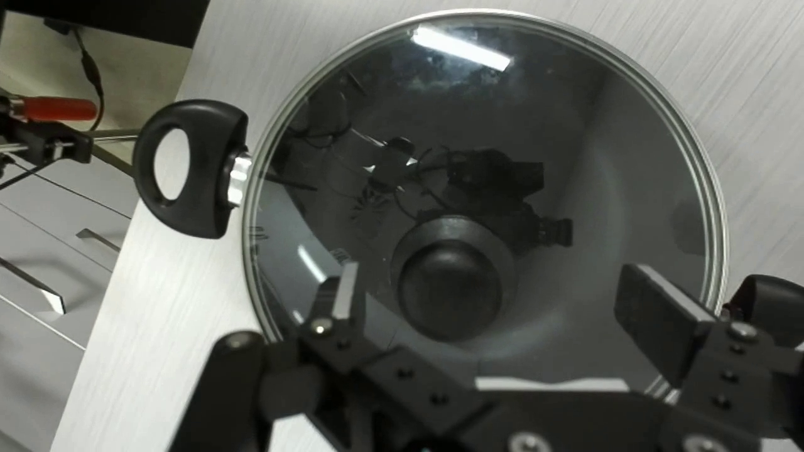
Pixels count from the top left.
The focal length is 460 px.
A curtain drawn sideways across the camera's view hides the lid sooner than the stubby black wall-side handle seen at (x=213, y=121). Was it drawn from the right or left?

Right

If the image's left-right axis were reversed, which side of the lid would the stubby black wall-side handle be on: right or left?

Right

